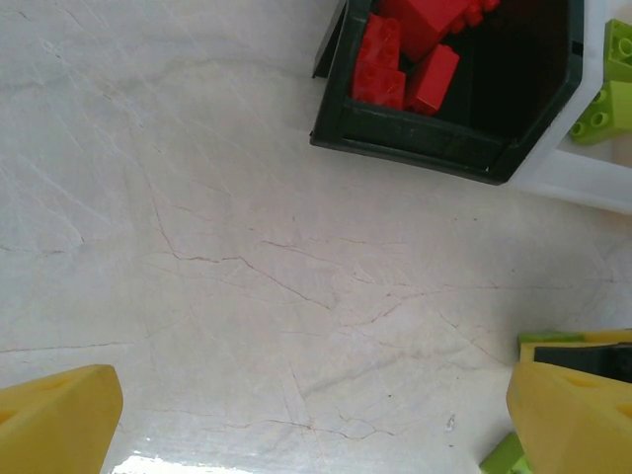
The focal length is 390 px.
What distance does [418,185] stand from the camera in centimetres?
24.9

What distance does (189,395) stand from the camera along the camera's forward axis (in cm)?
20.5

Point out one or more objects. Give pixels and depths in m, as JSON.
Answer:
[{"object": "black bin", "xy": [414, 139], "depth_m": 0.207}]

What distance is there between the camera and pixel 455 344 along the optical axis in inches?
9.56

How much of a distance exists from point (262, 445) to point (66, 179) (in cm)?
17.7

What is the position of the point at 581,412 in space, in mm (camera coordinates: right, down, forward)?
(49, 32, 69)

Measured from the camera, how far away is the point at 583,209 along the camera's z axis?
276mm

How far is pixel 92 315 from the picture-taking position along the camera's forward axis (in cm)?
19.9

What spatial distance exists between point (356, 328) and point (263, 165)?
0.363 ft

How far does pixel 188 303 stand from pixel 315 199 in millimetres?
93

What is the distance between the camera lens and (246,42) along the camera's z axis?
0.764 ft

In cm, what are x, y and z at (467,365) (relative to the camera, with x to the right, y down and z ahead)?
(9.9, 8.0, 24.3)

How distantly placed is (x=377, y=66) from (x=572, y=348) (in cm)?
18.3

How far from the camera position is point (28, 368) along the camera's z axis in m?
0.190

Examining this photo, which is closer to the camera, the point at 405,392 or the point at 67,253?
the point at 67,253

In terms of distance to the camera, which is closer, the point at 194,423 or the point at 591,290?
the point at 194,423

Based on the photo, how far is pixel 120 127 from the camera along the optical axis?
0.212 metres

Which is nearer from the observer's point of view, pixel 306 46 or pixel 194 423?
pixel 194 423
